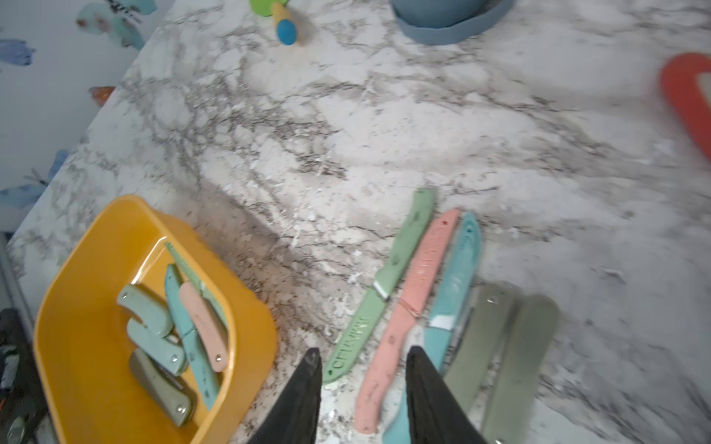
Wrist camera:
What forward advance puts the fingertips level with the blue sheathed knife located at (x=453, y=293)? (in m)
The blue sheathed knife located at (x=453, y=293) is 0.084 m ahead.
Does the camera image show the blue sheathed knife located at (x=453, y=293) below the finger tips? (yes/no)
No.
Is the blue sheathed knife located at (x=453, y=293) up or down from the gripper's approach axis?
In the end effector's frame, pointing straight at the blue sheathed knife located at (x=453, y=293) requires the gripper to move down.
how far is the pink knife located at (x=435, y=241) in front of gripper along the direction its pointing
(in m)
It's 0.113 m.
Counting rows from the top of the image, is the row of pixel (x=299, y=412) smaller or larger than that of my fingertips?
The row number is larger for pixel (x=299, y=412).
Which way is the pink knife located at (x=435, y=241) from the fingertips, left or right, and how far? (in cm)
It comes to 6.2 cm to the right.
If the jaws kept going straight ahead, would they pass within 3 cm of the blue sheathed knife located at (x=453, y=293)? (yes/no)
No
